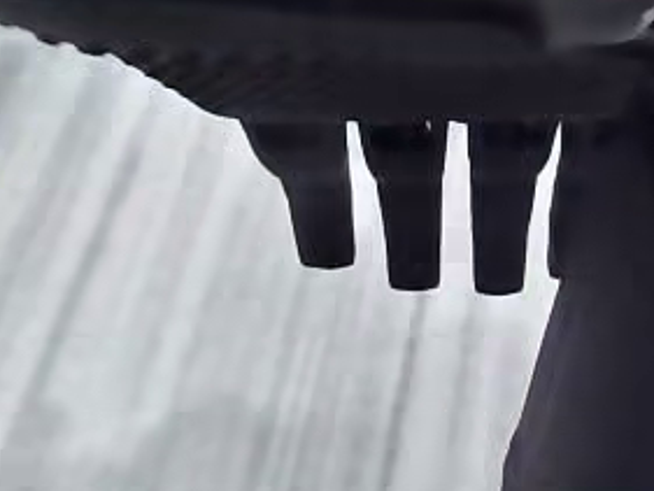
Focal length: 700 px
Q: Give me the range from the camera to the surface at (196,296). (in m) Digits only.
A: 0.674
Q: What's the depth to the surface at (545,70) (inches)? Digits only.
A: 2.5
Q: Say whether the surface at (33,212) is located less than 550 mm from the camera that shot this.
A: Nope
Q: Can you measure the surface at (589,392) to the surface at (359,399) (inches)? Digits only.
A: 22.6
